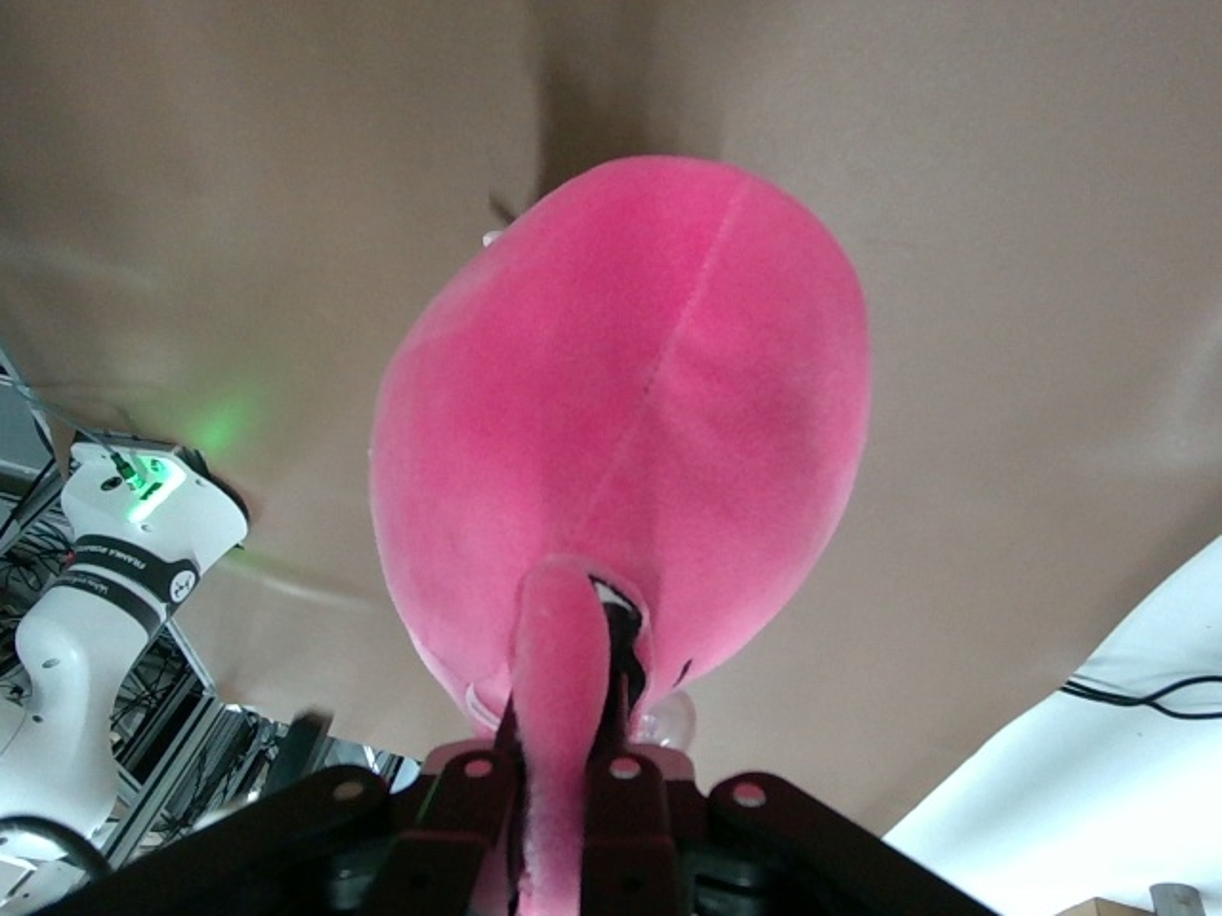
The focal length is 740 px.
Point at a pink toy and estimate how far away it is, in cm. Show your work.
Location: (625, 401)
Edges: (387, 369), (761, 625)
Apparent span = sqrt((761 - 387)**2 + (625 - 369)**2) = 453 px
Real span ~ 10.9 cm
Distance from the camera = focal length * real span / apparent span = 740 * 10.9 / 453 = 17.8 cm
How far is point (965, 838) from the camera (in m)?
1.099
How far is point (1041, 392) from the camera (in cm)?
54.5
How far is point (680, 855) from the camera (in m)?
0.107
